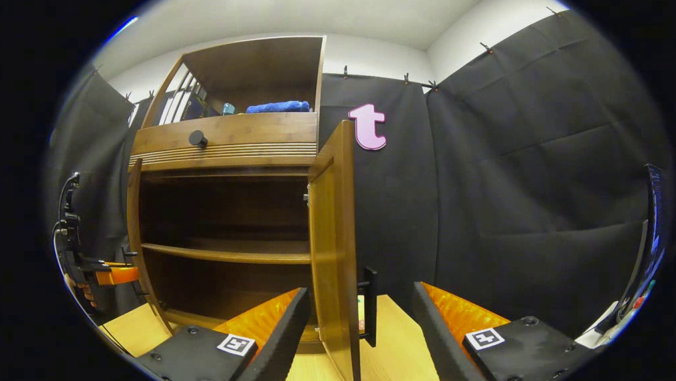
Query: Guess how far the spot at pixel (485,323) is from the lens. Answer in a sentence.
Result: I'd say 66 millimetres.
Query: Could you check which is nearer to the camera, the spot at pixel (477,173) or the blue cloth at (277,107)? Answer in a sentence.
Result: The blue cloth at (277,107) is in front.
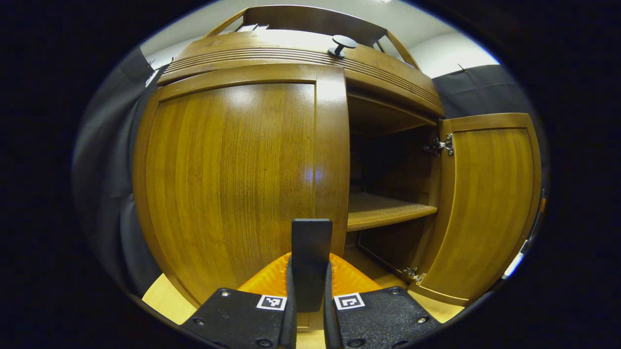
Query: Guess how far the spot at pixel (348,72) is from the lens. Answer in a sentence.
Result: I'd say 165 millimetres.
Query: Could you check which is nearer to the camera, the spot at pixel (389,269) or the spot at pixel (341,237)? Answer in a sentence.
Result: The spot at pixel (341,237) is in front.
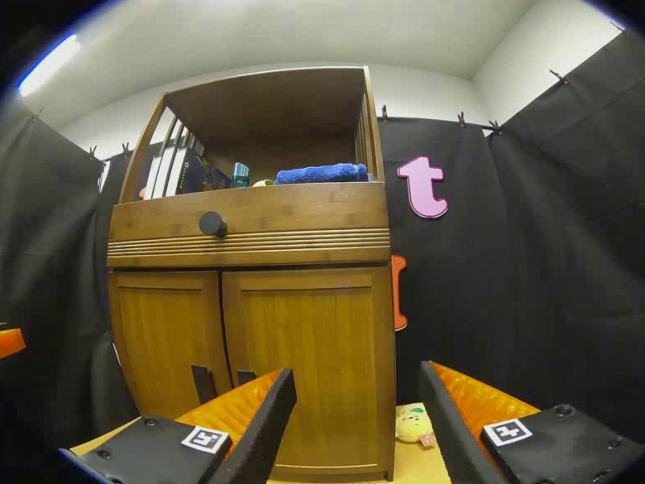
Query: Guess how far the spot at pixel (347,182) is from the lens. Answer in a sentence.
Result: I'd say 460 millimetres.
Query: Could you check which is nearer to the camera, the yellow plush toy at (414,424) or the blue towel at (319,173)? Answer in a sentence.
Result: The blue towel is in front.
